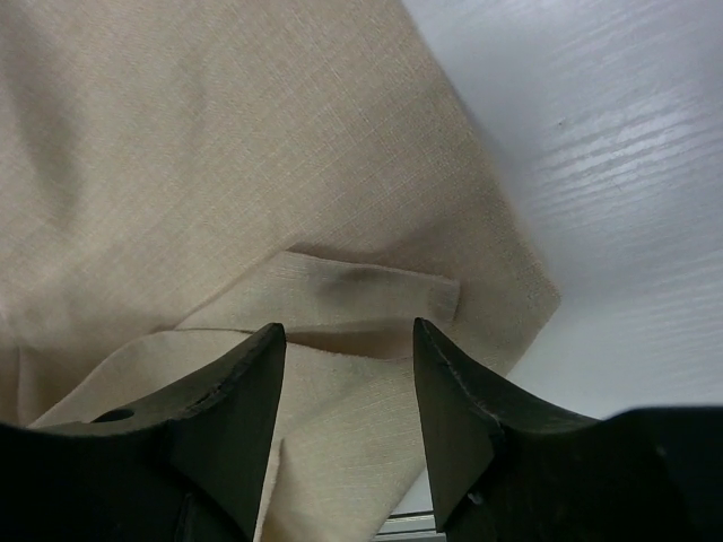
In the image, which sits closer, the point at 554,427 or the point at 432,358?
the point at 554,427

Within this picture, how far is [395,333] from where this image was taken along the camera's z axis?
17.7 cm

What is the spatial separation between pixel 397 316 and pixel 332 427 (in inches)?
2.93

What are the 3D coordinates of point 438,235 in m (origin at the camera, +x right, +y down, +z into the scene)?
(0.026, -0.013, 0.155)

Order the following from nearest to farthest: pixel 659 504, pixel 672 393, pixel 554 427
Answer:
pixel 659 504 → pixel 554 427 → pixel 672 393

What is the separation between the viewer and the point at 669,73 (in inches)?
4.65

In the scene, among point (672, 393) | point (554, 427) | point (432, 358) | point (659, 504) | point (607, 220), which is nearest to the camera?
point (659, 504)

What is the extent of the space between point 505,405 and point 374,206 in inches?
3.67

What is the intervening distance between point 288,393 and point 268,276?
58mm

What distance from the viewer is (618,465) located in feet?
0.116

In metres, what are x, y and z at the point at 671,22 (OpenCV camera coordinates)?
(0.079, -0.065, 0.113)

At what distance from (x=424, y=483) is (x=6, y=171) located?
0.235 meters

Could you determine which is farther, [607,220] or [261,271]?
[261,271]

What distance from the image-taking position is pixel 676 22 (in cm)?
11.3

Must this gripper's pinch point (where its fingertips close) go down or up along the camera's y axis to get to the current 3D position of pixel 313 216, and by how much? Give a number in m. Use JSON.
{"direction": "up", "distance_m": 0.040}

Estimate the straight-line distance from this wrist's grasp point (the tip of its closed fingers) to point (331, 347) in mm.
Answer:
42

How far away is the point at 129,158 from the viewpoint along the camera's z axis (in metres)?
0.173

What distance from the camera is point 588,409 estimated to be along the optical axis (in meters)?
0.172

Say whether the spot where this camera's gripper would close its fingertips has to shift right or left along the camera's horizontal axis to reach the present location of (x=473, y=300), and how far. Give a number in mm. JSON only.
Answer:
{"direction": "right", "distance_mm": 45}

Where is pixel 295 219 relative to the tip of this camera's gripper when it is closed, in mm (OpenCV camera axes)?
(-20, -40, 17)

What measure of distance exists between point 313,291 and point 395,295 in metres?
0.034

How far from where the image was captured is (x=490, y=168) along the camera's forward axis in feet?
0.462

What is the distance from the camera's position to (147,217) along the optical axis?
0.184 metres

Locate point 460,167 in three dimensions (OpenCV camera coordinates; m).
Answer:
(0.031, -0.034, 0.143)

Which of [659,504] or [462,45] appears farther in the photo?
[462,45]

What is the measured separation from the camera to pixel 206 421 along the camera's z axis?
0.076 m

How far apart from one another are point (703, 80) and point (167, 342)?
22.3 cm
